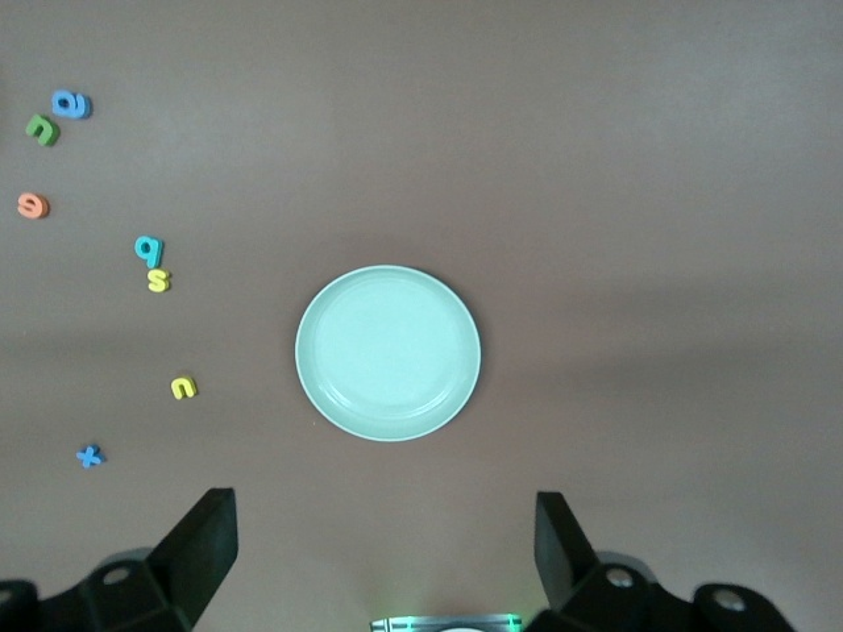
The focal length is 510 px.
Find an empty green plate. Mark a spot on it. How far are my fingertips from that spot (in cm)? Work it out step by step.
Where the fingertips would meet: at (391, 503), depth ≈ 16.4 cm
Empty green plate: at (387, 352), depth ≈ 56.7 cm
Ahead = object depth - fingertip depth = 56.7 - 16.4 = 40.3 cm
Right of the fingertips ≈ -3.0 cm
Down from the fingertips ≈ -2.2 cm
Total distance = √(ahead² + right² + down²) = √(40.3² + (-3.0)² + (-2.2)²) = 40.5 cm
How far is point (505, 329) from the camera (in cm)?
56.2
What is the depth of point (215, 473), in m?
0.618
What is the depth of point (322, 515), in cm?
62.8
